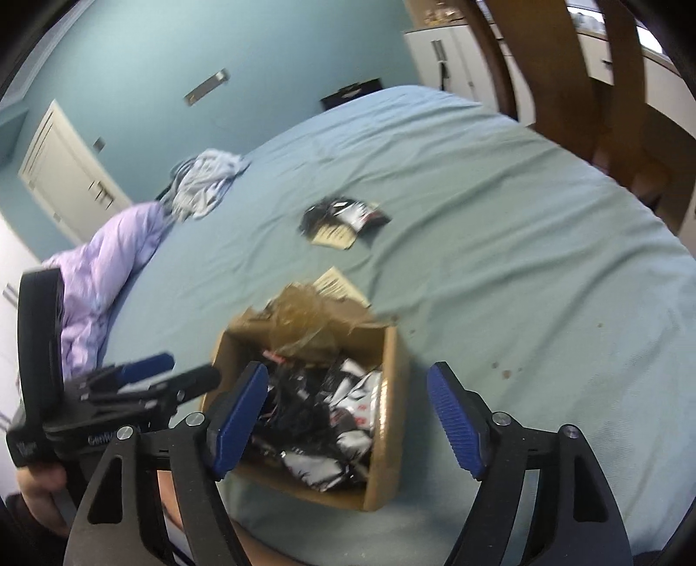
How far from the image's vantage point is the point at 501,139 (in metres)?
0.368

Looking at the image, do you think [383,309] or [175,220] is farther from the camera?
[175,220]

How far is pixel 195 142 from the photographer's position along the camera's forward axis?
144.5cm

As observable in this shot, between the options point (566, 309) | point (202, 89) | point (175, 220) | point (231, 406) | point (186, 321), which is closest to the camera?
point (231, 406)

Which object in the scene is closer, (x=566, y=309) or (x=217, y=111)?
(x=566, y=309)

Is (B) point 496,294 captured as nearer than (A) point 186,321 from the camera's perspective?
Yes

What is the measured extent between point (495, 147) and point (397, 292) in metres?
0.333

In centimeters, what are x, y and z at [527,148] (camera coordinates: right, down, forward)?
(31.0, -25.3, 33.2)

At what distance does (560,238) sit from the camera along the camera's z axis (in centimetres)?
22.9

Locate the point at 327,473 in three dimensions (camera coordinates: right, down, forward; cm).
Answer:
(-1.4, 12.7, 16.1)

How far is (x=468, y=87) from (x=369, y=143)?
44.46 inches

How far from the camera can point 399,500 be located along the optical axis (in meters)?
0.170

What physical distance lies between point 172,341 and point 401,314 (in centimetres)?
40.1

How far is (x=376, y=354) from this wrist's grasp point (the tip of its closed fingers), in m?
0.100

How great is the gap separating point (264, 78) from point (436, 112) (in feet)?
4.706

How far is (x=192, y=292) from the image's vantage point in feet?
1.511

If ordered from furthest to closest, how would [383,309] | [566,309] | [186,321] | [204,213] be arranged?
[204,213] → [186,321] → [383,309] → [566,309]

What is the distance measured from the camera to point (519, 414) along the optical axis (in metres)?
0.170

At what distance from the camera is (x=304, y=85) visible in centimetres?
135.2

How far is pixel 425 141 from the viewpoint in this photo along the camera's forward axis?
444 millimetres

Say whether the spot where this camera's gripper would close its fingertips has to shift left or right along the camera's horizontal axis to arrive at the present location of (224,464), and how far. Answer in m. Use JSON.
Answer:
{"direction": "left", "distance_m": 0.039}

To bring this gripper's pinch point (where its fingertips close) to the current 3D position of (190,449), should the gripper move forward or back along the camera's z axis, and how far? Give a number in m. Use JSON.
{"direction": "back", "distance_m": 0.068}

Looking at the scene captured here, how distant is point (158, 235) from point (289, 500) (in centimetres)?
94.0

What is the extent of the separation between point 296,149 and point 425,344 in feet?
2.252

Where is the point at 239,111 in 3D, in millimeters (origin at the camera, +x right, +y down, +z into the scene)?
(-727, -1237, 1382)

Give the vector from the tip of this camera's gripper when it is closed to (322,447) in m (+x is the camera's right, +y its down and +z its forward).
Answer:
(-0.019, 0.073, 0.043)

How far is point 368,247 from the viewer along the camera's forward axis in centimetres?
34.0
